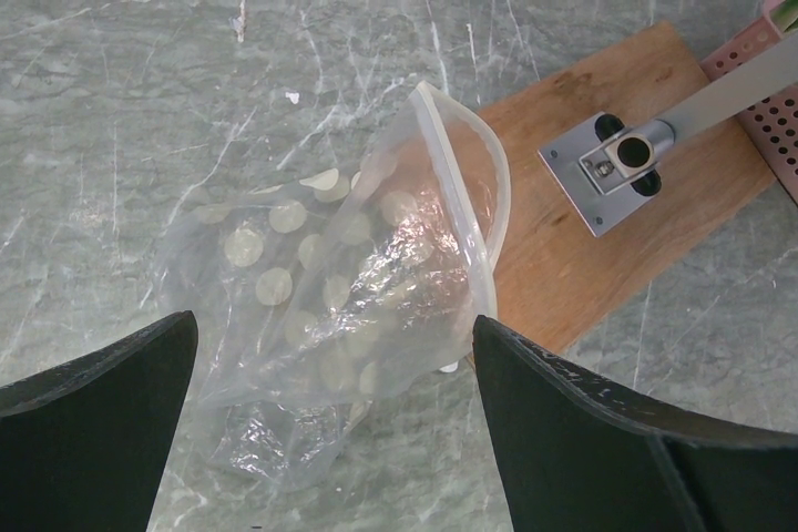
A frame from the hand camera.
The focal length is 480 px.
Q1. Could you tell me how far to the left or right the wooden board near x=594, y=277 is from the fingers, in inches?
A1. For the wooden board near x=594, y=277: 8.8 inches to the right.

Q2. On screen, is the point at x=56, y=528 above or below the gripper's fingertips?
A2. In the picture, the point at x=56, y=528 is below the gripper's fingertips.

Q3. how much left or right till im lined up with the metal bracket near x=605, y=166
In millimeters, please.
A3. Close to 233 millimeters to the right.

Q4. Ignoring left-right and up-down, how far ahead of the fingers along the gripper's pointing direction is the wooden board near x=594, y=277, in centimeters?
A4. Approx. 18.8 centimeters.

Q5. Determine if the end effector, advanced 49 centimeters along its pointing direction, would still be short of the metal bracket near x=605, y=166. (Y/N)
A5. N

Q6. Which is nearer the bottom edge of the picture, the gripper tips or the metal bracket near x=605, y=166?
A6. The gripper tips are nearer the bottom of the picture than the metal bracket near x=605, y=166.

